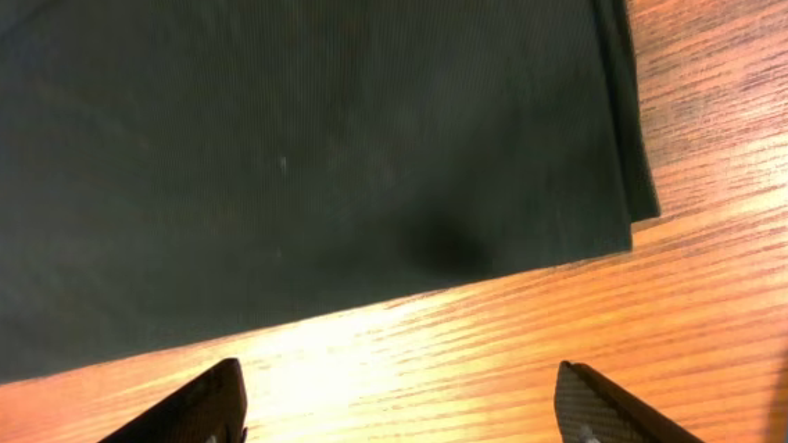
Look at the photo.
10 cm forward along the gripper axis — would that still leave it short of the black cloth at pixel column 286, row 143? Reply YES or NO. NO
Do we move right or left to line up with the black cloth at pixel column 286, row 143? Left
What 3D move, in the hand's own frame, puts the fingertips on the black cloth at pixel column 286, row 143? Left: 3.6 cm, up: 3.6 cm, forward: 5.5 cm
